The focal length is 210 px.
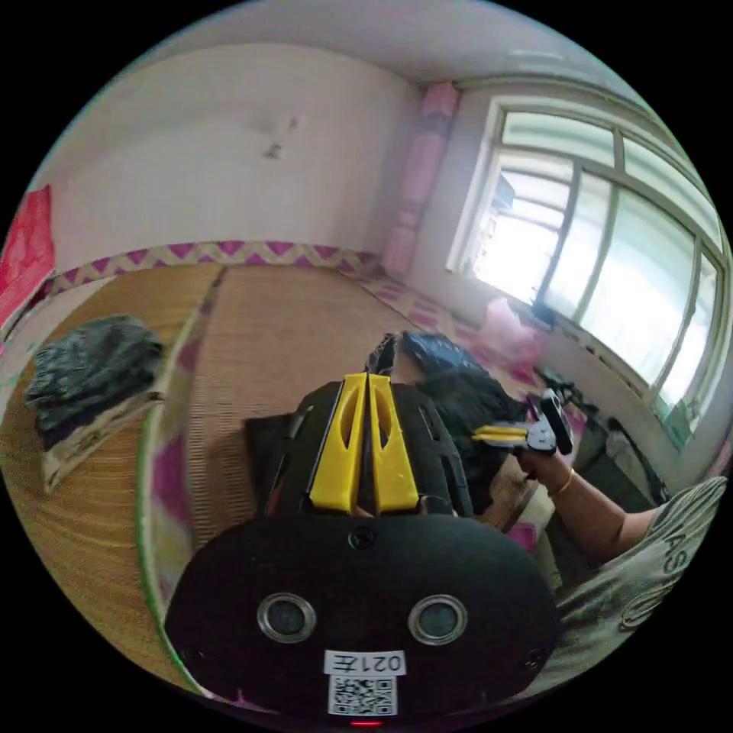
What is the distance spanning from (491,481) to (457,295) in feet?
5.14

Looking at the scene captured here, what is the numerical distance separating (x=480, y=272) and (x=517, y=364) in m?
0.99

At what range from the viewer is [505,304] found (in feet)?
3.27

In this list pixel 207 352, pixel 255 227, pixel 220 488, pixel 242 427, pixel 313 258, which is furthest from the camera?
pixel 313 258

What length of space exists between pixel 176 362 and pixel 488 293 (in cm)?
185.0

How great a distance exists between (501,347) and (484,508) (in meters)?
0.93

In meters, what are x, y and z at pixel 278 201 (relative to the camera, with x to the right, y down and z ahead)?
(-0.780, -1.451, 1.379)

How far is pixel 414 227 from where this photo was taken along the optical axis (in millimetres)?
1736

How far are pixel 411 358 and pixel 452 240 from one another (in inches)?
54.96

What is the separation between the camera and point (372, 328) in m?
0.97

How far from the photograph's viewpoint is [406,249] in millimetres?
1847

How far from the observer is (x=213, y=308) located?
2.572 feet

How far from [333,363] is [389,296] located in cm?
103.5

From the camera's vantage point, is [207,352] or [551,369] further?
[551,369]

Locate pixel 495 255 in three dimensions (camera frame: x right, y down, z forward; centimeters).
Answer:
(102.4, -96.3, 144.0)

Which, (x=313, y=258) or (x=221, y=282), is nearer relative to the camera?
(x=221, y=282)

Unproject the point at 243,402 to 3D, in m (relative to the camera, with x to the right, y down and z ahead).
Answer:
(-0.301, 0.070, 0.455)

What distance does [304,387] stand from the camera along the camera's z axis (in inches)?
21.80

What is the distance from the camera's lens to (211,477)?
0.980 feet

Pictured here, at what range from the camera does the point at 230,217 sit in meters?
1.26

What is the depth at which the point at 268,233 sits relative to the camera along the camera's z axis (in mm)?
1520

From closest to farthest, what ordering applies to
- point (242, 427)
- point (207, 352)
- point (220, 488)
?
point (220, 488)
point (242, 427)
point (207, 352)
